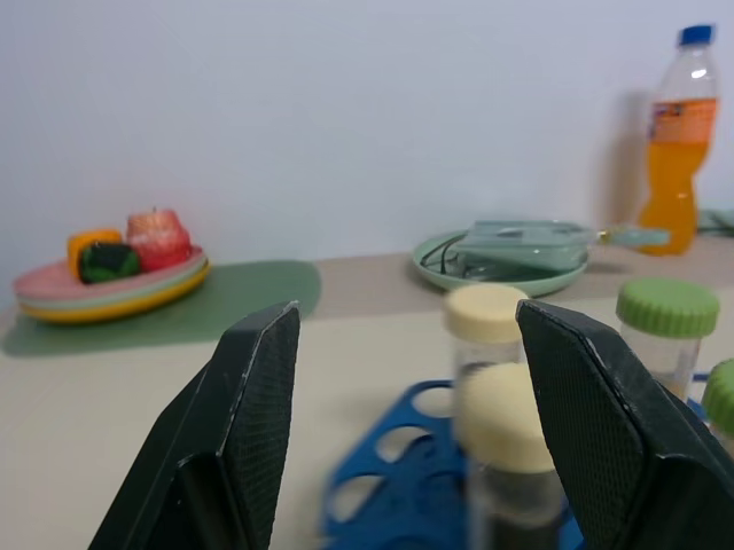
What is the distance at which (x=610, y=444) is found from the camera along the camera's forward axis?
65mm

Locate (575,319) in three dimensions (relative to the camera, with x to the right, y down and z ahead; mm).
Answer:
(38, 8, 84)

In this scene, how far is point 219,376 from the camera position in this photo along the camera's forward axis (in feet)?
0.227

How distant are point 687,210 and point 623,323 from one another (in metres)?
0.478

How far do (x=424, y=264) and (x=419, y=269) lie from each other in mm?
24

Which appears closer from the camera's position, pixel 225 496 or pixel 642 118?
pixel 225 496

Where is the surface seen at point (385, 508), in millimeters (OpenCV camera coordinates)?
(7, 99, 193)

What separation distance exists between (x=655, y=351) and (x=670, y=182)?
46.9 centimetres

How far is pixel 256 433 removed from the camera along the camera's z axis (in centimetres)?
7.0

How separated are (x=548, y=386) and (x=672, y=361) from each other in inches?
4.54

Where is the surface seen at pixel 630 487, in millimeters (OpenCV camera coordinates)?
(35, 29, 61)

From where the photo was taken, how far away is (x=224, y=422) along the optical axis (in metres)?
0.062

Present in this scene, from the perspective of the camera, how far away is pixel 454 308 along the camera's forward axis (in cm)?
18.3

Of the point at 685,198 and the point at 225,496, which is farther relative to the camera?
the point at 685,198

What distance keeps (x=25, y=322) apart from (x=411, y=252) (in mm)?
488

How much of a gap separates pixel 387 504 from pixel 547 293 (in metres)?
0.357

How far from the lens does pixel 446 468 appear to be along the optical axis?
0.209 meters

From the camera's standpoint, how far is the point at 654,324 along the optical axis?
6.57 inches

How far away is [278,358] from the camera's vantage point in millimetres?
86

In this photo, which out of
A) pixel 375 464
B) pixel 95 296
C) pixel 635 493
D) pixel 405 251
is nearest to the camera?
pixel 635 493

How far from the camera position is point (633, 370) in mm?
69

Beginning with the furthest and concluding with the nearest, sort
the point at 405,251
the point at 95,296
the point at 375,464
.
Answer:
the point at 405,251 → the point at 95,296 → the point at 375,464

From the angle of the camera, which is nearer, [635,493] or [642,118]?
[635,493]
